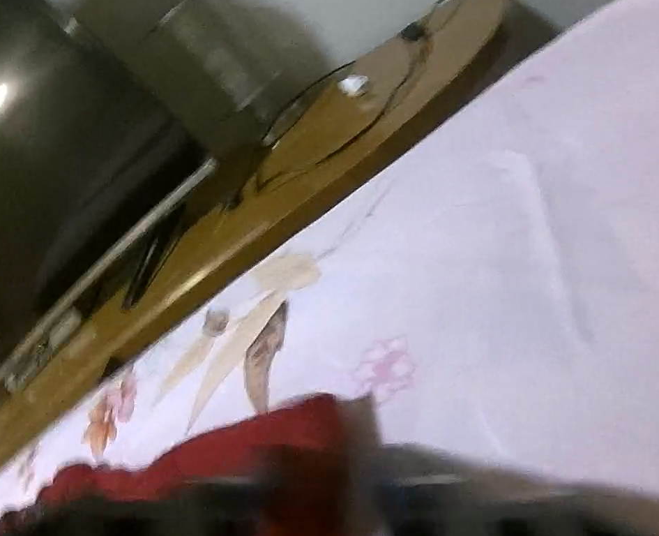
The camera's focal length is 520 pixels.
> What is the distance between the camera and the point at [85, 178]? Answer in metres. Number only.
0.730
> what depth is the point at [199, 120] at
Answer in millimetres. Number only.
799
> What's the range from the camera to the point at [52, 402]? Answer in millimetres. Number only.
772
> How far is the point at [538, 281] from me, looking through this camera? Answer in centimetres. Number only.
16.2
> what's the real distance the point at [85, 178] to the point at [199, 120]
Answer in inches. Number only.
7.9
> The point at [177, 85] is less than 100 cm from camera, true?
Yes.
